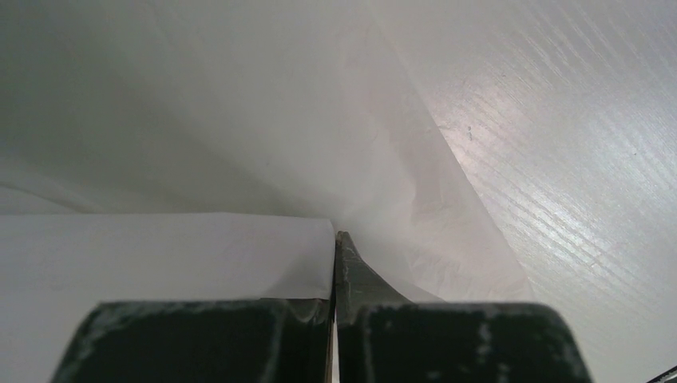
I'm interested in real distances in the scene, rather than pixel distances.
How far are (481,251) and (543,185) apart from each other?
43 mm

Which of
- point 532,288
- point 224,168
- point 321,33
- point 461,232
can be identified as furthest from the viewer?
point 532,288

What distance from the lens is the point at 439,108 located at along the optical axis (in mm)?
135

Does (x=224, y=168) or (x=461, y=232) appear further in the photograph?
(x=461, y=232)

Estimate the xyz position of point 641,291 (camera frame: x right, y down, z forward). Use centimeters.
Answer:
(17.3, 5.7, 19.5)

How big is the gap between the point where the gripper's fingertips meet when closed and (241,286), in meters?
0.06

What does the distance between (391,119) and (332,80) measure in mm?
28

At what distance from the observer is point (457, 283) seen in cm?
18.1

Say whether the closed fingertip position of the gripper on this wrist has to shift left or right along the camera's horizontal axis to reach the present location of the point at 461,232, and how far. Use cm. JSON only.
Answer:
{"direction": "right", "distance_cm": 6.0}

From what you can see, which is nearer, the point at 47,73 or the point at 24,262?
the point at 47,73

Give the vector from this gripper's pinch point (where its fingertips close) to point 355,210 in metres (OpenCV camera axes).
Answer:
(0.009, -0.010, 0.006)

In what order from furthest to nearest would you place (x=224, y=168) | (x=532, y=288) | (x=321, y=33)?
(x=532, y=288) > (x=224, y=168) > (x=321, y=33)

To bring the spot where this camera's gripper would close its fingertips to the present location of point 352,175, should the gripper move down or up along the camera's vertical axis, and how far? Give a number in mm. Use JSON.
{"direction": "up", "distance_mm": 25}

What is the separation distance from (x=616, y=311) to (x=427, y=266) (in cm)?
12.8

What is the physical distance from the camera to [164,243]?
0.15 m

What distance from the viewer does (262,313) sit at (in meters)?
0.03

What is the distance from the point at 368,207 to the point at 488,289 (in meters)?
0.09

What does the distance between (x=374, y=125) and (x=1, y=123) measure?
141 mm

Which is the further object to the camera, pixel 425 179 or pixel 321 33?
pixel 425 179

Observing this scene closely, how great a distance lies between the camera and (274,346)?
0.100ft

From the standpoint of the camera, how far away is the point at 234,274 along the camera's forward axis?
0.531ft

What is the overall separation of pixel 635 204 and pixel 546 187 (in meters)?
0.05

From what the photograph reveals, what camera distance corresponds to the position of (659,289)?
19.5 centimetres

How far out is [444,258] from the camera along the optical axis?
172 millimetres

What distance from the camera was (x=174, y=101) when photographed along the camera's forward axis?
0.419ft

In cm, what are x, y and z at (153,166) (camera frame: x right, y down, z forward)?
(-7.6, -1.1, 14.0)

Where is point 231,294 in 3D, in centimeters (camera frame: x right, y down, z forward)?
(-5.3, 4.9, 16.5)
